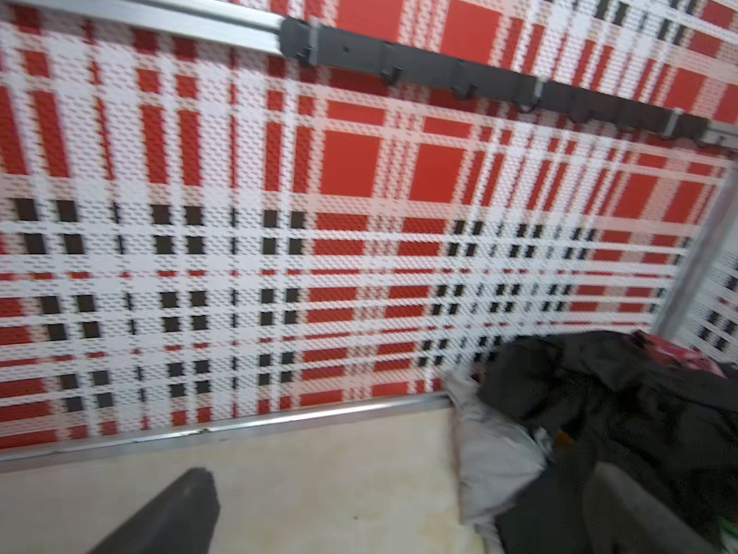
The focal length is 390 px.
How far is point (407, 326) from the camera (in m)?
0.610
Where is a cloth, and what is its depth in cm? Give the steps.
Position in the image: (501, 455)
Endpoints: (456, 465), (546, 454)
Size in the image = sqrt((546 - 456)**2 + (465 - 454)**2) = 91 px
Real size ~ 11.3 cm
Depth = focal length * real size / size in the image = 390 * 11.3 / 91 = 48.4 cm
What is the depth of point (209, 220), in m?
0.429
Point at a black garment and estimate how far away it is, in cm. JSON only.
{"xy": [684, 427], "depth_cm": 44.3}
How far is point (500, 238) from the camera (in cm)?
58.7
